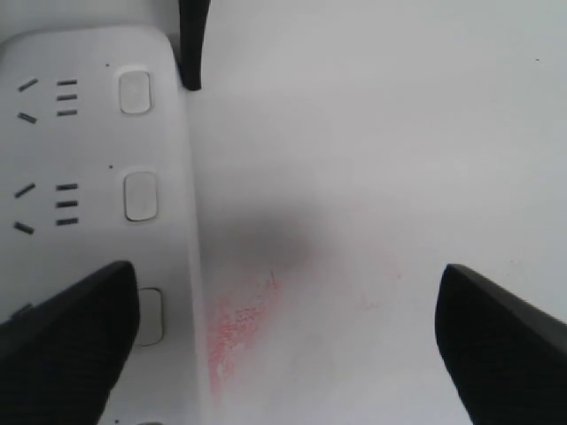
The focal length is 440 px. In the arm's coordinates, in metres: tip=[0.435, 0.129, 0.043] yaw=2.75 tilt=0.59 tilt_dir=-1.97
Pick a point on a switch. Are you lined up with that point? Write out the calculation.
Switch: at (140, 185)
Spot straight below the gripper: (282, 309)
Offset right in the image ≈ -0.053 m
Offset up in the image ≈ 0.044 m
Image right, in the arm's axes = (cos(yaw), sin(yaw)) = (cos(2.75), sin(2.75)) = (-0.924, 0.382)
Image up, in the arm's axes = (-sin(yaw), cos(yaw)) = (-0.382, -0.924)
Move = offset right · image right + offset up · image up = -0.053 · (-0.924, 0.382) + 0.044 · (-0.382, -0.924) = (0.032, -0.061) m
New position = tip + move = (0.435, 0.129) + (0.032, -0.061) = (0.467, 0.068) m
Length of the move = √(0.032² + (-0.061)²) = 0.069 m
Lined up (within 0.02 m)? 0.069 ≥ 0.02, so no
